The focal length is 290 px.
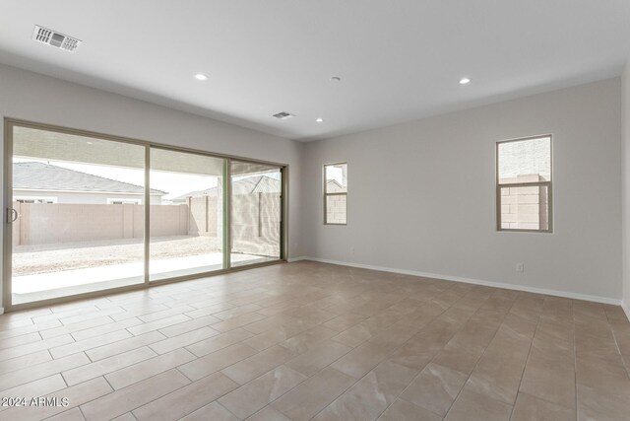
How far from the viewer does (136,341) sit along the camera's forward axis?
8.64 ft

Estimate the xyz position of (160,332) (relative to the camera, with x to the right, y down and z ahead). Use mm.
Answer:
(-1484, 1176, 2834)

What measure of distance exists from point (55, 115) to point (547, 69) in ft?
19.7

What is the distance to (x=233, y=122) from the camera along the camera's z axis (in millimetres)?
5594

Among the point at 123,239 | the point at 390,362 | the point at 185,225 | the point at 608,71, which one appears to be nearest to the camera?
the point at 390,362

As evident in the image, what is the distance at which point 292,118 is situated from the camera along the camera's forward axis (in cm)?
535

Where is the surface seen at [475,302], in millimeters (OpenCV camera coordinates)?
(2076, 1181, 3795)

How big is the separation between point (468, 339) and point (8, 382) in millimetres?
3540

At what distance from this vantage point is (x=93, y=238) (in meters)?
4.17

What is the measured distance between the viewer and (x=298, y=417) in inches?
65.1

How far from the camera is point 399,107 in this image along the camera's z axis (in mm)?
4785

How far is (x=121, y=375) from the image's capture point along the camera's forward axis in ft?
6.84

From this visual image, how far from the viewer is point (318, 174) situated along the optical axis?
6.95 metres

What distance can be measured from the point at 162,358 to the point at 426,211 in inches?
177

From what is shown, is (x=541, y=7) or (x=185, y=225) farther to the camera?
(x=185, y=225)

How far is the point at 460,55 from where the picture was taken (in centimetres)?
315

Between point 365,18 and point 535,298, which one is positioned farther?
point 535,298

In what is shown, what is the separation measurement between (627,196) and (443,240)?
2292 mm

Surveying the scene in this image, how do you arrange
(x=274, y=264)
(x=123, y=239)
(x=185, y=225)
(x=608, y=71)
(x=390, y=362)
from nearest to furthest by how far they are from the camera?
(x=390, y=362)
(x=608, y=71)
(x=123, y=239)
(x=185, y=225)
(x=274, y=264)

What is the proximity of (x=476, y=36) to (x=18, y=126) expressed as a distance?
516 cm

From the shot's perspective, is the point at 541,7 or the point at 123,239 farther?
the point at 123,239

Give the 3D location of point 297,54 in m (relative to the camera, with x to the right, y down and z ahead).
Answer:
(-0.18, -1.67, 3.15)

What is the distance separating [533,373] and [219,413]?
7.12 feet
